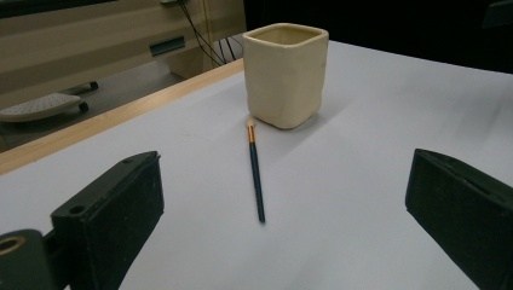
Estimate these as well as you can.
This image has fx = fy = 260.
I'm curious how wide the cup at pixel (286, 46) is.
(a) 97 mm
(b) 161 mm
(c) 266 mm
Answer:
a
